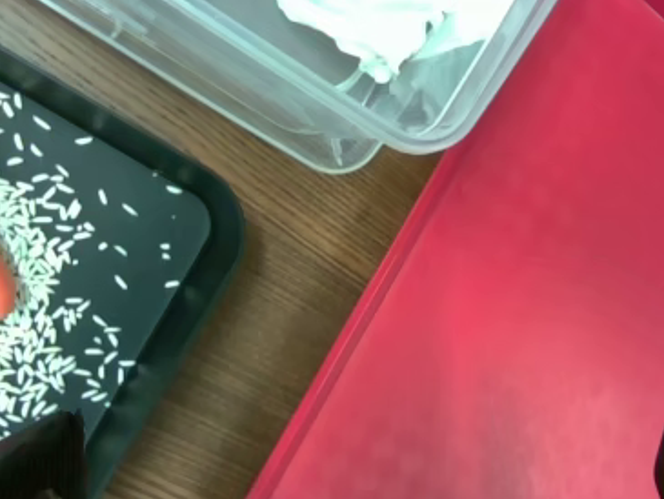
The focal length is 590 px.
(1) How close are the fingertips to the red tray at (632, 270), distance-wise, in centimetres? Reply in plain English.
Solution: The red tray is located 27.3 centimetres from the end effector's fingertips.
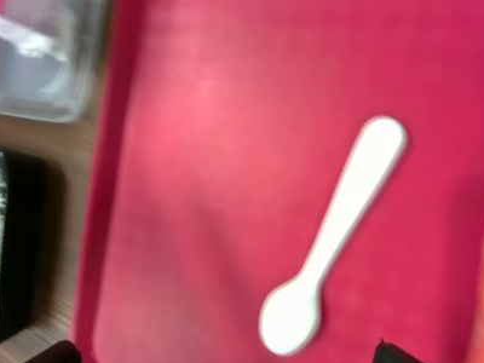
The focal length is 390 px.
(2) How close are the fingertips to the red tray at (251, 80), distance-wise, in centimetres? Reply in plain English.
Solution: The red tray is located 20.1 centimetres from the end effector's fingertips.
